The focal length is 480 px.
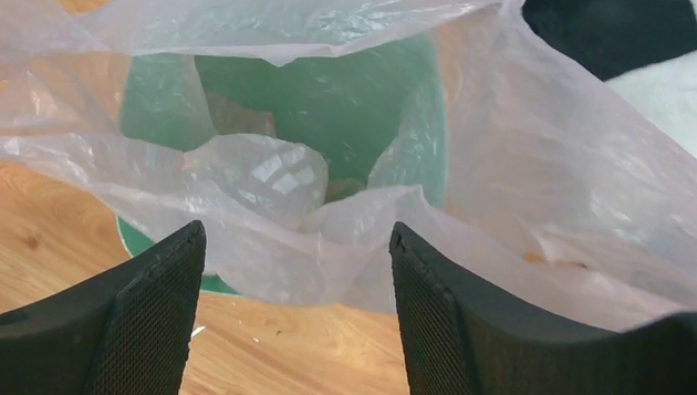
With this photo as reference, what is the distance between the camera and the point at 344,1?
0.234m

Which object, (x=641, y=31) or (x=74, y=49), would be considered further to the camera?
(x=641, y=31)

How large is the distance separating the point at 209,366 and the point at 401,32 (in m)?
0.430

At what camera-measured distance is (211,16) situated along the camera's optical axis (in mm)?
223

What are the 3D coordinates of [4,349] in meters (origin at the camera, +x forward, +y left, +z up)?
(0.051, 0.039, -0.017)

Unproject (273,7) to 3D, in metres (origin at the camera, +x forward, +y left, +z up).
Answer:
(0.233, 0.038, 0.096)

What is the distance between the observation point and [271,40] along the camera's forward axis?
8.81 inches

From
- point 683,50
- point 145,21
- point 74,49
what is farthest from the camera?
point 683,50

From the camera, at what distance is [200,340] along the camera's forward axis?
519 millimetres

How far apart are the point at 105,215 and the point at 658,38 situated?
0.582 metres

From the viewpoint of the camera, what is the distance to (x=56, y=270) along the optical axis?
0.512m

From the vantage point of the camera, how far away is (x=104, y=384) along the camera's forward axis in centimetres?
7.7

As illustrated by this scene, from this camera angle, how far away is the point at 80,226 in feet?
1.712

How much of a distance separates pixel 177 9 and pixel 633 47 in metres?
0.411

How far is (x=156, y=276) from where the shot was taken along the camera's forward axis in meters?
0.100

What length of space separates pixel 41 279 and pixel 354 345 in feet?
1.166

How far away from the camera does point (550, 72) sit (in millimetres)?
178

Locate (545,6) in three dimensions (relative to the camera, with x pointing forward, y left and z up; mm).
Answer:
(525, -217, 211)

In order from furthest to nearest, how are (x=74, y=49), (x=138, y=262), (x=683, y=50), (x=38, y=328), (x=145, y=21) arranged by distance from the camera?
1. (x=683, y=50)
2. (x=145, y=21)
3. (x=74, y=49)
4. (x=138, y=262)
5. (x=38, y=328)

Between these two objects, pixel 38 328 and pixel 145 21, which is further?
pixel 145 21

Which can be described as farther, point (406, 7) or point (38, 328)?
point (406, 7)

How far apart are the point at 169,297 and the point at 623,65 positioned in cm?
47.2
